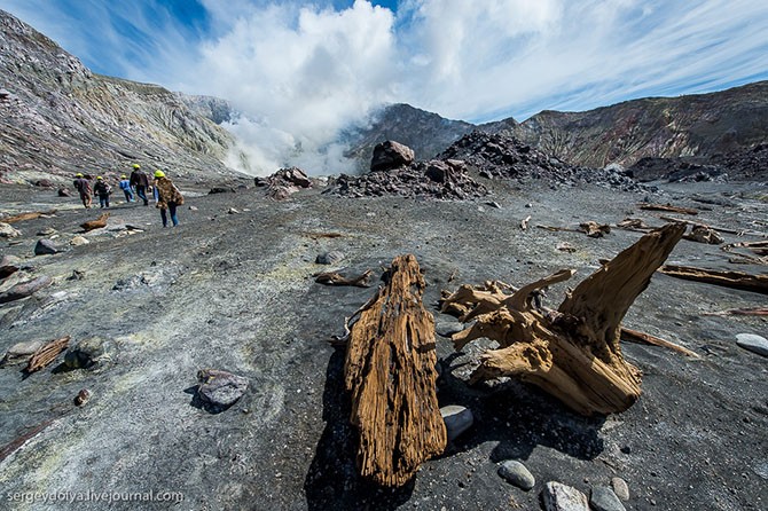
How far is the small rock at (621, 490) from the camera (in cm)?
250.3
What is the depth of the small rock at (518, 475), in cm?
261.1
